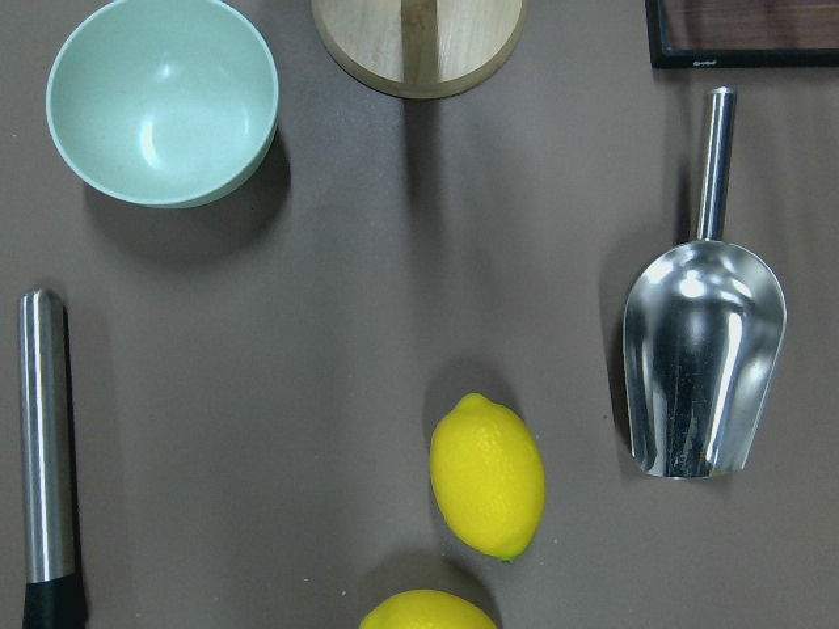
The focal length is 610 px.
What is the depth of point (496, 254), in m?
0.403
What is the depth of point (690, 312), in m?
0.370
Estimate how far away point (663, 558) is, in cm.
37.7
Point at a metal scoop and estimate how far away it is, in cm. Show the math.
Pixel: (705, 308)
Edge pixels: (636, 283), (778, 283)
Size in pixels = 778 - 636 = 142 px
Actual size ≈ 8.2 cm
Distance = focal length * actual size / size in pixels = 610 * 8.2 / 142 = 35.2 cm
